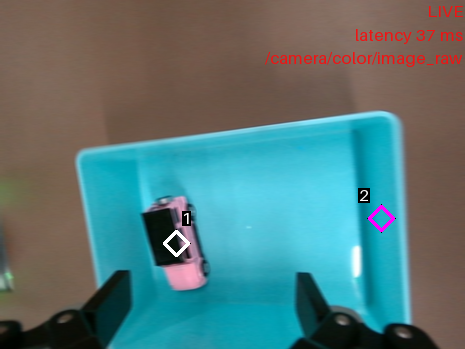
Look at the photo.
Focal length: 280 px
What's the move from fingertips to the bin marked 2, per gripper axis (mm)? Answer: 165 mm right, 1 mm up and 126 mm forward, gripper frame.
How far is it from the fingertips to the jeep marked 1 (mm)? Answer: The jeep marked 1 is 193 mm away.
